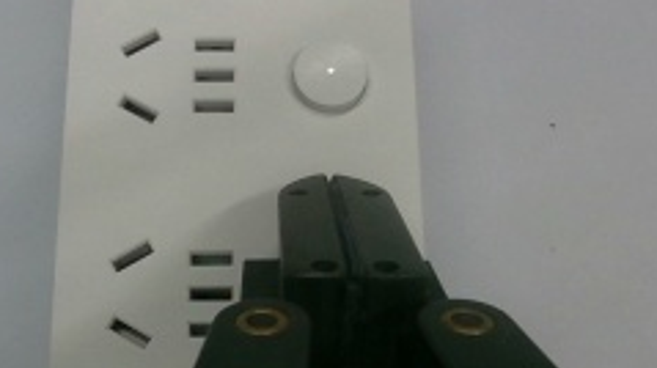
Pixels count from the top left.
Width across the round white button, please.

About 0.6 inches.

